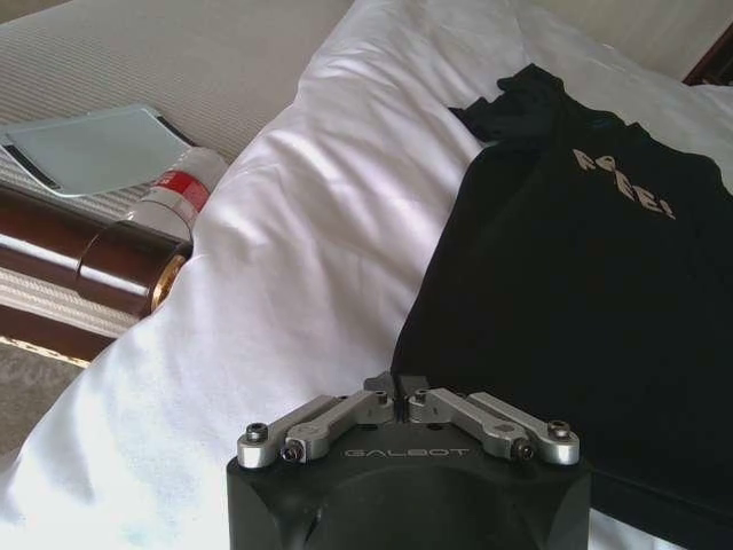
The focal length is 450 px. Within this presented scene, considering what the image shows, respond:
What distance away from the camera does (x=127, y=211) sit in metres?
0.43

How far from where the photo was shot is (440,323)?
298 mm

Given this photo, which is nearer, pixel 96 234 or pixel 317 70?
pixel 96 234

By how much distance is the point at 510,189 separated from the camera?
1.429 feet

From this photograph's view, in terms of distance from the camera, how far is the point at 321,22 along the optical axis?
3.735 feet

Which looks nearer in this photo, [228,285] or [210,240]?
[228,285]

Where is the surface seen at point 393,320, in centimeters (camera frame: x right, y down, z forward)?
(1.6, 2.5, 28.8)

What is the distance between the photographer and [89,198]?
18.47 inches

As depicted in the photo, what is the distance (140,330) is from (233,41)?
81.1cm

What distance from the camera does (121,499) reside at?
188 mm

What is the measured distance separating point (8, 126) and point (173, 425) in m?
0.50

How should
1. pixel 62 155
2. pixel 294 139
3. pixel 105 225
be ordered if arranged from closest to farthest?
pixel 105 225 < pixel 294 139 < pixel 62 155

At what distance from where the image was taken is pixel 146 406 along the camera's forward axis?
21.3cm

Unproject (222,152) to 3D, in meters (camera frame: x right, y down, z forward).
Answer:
(-0.203, -0.178, 0.625)

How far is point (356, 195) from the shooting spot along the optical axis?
1.206 ft

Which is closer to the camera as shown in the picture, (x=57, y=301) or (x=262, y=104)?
(x=57, y=301)

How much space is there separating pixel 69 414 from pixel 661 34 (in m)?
4.10

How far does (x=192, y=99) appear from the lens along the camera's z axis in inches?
27.05

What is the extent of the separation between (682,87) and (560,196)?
1.43 m

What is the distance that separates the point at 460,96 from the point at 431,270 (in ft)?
1.23

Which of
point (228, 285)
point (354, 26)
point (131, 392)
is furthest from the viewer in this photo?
point (354, 26)

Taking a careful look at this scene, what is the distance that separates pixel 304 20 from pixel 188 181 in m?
0.83

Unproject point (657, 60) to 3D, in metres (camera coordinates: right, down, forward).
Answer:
(2.104, -1.611, 3.261)
